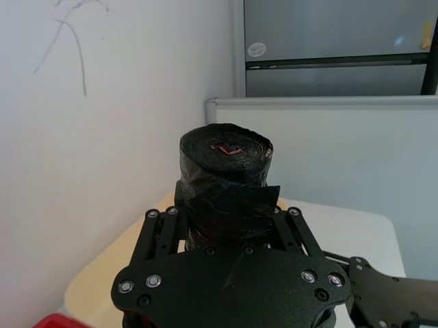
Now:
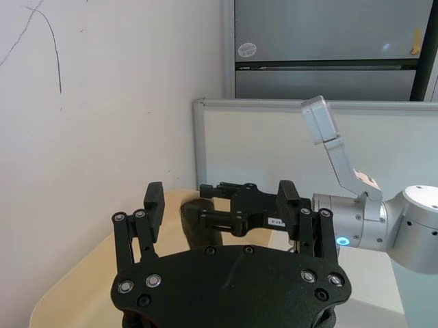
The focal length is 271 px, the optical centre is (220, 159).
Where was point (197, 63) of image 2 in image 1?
[208, 64]
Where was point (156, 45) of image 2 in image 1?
[169, 48]
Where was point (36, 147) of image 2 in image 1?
[65, 144]
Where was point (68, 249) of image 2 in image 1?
[93, 237]
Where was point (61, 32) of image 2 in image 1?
[85, 40]
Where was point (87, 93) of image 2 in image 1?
[108, 94]
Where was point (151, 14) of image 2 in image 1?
[164, 19]
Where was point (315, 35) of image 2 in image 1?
[323, 33]
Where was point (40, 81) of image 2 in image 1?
[68, 84]
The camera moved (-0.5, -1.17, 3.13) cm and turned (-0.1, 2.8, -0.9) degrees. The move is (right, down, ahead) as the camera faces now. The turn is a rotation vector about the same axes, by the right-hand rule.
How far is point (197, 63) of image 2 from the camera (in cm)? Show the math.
In image 1: (208, 64)
Lens distortion: small
Corrected for the turn = (208, 64) rotated by (0.1, -2.8, 0.9) degrees = (196, 63)
Parallax in x = 196 - 197 = -1 px, too small to triangulate
Estimated depth: about 80.9 cm
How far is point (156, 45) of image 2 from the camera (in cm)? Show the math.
In image 1: (169, 48)
Lens distortion: small
Corrected for the turn = (169, 48) rotated by (0.1, -2.8, 0.9) degrees = (157, 45)
Parallax in x = 157 - 156 = 1 px, too small to triangulate
Estimated depth: about 59.9 cm
